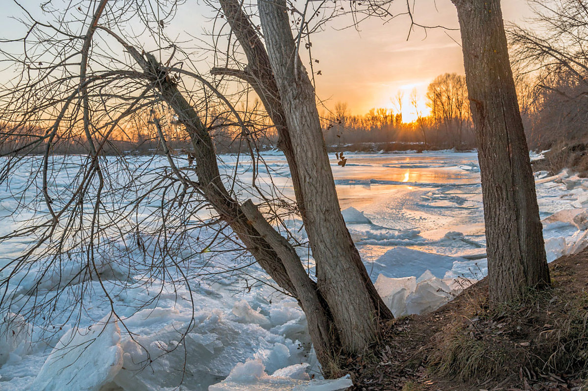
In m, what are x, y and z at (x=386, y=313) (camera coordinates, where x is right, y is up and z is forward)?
(1.08, -1.37, 4.71)

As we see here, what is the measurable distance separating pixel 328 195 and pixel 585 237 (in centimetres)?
448

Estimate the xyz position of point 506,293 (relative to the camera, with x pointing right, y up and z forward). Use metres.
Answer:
(1.91, -0.88, 3.63)

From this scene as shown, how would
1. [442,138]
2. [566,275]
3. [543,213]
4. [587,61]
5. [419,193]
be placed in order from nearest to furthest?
[566,275] → [543,213] → [587,61] → [419,193] → [442,138]

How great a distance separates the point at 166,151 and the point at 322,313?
2.39 metres

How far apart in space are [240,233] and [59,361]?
246 cm

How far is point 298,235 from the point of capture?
10438mm

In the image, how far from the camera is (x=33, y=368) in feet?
16.3

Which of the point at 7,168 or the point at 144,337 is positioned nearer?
the point at 7,168

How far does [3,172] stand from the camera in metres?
3.35

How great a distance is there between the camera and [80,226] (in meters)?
3.75

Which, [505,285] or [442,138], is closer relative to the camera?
[505,285]

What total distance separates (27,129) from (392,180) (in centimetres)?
2127

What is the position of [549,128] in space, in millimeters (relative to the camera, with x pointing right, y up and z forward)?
(13597, 3585, 21562)

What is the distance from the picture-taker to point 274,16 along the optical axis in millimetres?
4031

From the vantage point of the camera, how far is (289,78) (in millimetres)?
4027

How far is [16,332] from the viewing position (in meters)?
5.27

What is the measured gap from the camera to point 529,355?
2975 millimetres

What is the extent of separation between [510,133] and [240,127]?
2.62m

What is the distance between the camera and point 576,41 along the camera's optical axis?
1377 centimetres

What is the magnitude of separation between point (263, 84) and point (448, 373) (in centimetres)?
330

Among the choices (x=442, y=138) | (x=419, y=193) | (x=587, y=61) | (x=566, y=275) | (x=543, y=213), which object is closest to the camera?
(x=566, y=275)

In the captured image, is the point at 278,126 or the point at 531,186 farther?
the point at 278,126
